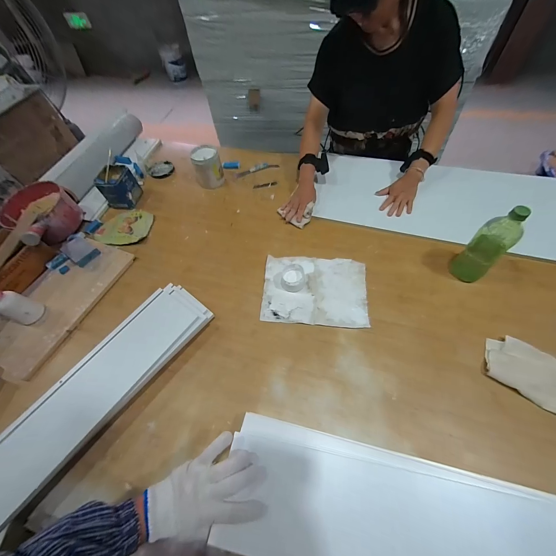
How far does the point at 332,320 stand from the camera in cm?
63.1

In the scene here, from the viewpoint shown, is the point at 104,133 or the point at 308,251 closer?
the point at 308,251

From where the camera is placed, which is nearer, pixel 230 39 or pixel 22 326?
pixel 22 326

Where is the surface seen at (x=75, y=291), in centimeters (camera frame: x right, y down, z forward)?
(-58.5, 3.8, 73.1)

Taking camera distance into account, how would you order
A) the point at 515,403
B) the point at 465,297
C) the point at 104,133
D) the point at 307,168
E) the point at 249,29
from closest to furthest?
the point at 515,403 → the point at 465,297 → the point at 307,168 → the point at 104,133 → the point at 249,29

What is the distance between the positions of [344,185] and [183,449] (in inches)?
35.43

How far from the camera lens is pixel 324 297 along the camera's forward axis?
0.673 meters

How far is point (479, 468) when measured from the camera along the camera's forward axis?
0.466 meters

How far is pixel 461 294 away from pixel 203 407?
680 millimetres

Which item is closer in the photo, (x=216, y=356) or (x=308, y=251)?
(x=216, y=356)

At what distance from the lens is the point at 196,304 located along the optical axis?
646 millimetres

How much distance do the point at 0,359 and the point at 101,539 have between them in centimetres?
61.5

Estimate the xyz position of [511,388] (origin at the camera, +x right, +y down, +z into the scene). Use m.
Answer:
(0.486, 0.229, 0.525)

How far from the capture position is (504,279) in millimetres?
684

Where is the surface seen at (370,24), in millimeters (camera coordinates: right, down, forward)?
(256, -700, 699)

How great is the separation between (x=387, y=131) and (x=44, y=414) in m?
1.219

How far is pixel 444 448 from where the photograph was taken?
1.598 ft

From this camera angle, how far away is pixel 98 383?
0.564m

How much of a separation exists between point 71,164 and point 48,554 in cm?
116.8

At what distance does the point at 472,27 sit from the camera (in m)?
0.999

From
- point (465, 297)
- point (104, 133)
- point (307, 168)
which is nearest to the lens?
point (465, 297)

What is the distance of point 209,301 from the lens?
69.6cm

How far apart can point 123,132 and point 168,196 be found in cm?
44.7
